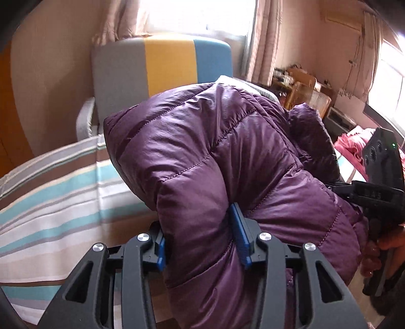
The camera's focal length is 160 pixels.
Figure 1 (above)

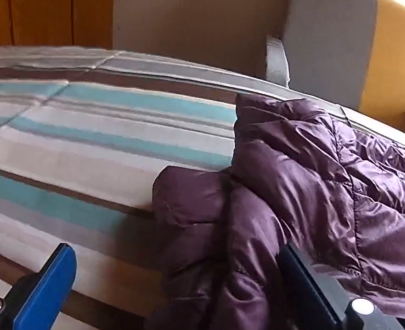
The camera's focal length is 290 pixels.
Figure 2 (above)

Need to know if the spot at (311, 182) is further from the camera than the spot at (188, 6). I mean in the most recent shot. No.
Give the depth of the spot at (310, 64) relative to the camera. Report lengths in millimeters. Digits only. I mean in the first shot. 1590
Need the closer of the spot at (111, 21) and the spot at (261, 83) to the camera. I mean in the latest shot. spot at (261, 83)
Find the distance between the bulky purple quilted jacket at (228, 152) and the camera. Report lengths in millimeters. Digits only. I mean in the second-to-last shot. 126
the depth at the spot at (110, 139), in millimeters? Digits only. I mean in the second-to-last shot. 124
